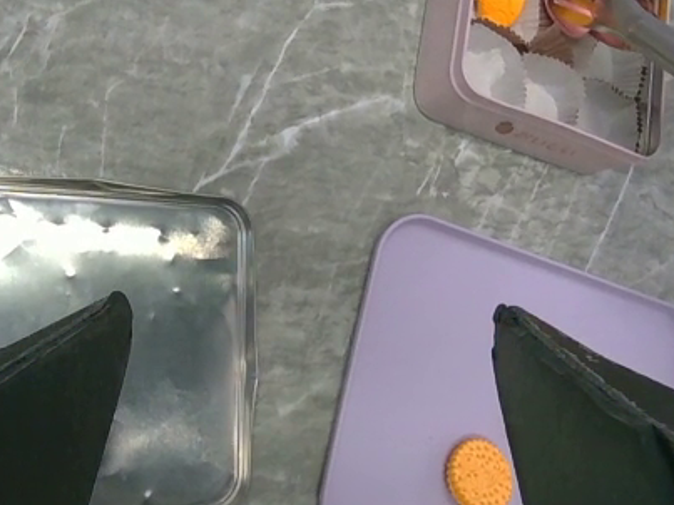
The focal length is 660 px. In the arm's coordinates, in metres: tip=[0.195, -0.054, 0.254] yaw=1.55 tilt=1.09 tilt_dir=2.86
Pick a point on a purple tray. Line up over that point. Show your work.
Purple tray: at (422, 393)
Where the gripper would land: (138, 326)
Error right in the picture ≈ 0.185 m
Error up in the picture ≈ -0.042 m
Picture right, in the arm's axes = (cos(yaw), sin(yaw)) = (cos(1.55), sin(1.55)) = (0.021, 1.000)
Picture up, in the arm's axes = (-sin(yaw), cos(yaw)) = (-1.000, 0.021)
Move = error right × picture right + error up × picture up = 0.185 × (0.021, 1.000) + (-0.042) × (-1.000, 0.021) = (0.046, 0.184) m
Target = tip + move = (0.195, -0.054) + (0.046, 0.184) = (0.241, 0.130) m
Distance to move = √(0.046² + 0.184²) = 0.190 m
Lined up already (within 0.02 m)? 0.190 ≥ 0.02, so no
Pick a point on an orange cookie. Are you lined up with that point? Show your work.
Orange cookie: at (477, 467)
Where the gripper would land: (138, 326)
Error right in the picture ≈ 0.218 m
Error up in the picture ≈ -0.088 m
Picture right, in the arm's axes = (cos(yaw), sin(yaw)) = (cos(1.55), sin(1.55)) = (0.021, 1.000)
Picture up, in the arm's axes = (-sin(yaw), cos(yaw)) = (-1.000, 0.021)
Move = error right × picture right + error up × picture up = 0.218 × (0.021, 1.000) + (-0.088) × (-1.000, 0.021) = (0.093, 0.216) m
Target = tip + move = (0.195, -0.054) + (0.093, 0.216) = (0.288, 0.162) m
Distance to move = √(0.093² + 0.216²) = 0.235 m
Lined up (within 0.02 m)? 0.235 ≥ 0.02, so no
